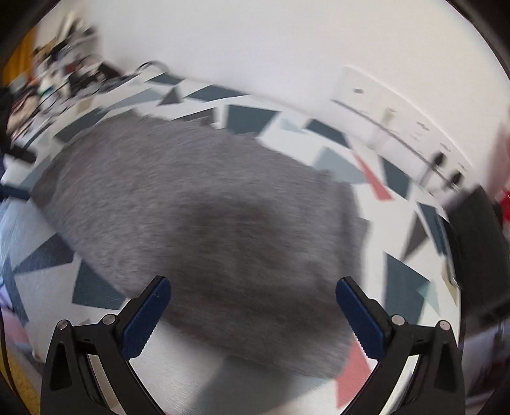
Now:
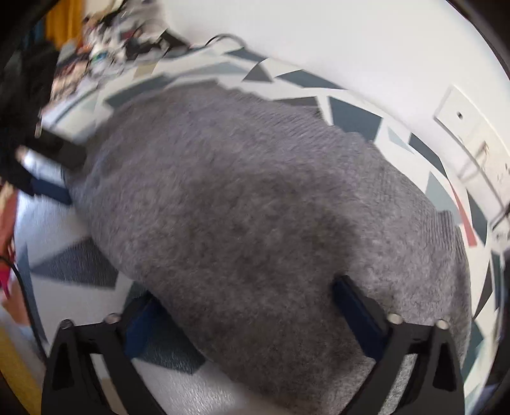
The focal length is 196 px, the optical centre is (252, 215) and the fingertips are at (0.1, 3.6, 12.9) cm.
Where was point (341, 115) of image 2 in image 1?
[235, 119]
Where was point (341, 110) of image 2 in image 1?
[238, 115]
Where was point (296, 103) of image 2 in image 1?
[194, 117]
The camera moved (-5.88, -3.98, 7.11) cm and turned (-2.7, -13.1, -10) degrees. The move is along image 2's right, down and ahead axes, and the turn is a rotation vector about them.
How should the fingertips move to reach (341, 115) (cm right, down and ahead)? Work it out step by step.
Match in image 1: (235, 119)
Lens distortion: too large to triangulate
Depth ≈ 24.1 cm
Right of the camera ≈ 13.2 cm
Down from the camera ≈ -14.8 cm
Offset = (right, down, depth) - fingertips = (13.2, -14.8, 24.1) - (0.1, 3.6, 12.9) = (13.1, -18.4, 11.2) cm
Between the fingers? no
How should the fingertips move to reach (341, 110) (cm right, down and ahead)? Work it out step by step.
Match in image 1: (238, 115)
Lens distortion: too large to triangulate
Depth ≈ 24.9 cm
Right of the camera ≈ 13.8 cm
Down from the camera ≈ -16.3 cm
Offset = (right, down, depth) - fingertips = (13.8, -16.3, 24.9) - (0.1, 3.6, 12.9) = (13.7, -19.9, 12.0) cm
Between the fingers? no
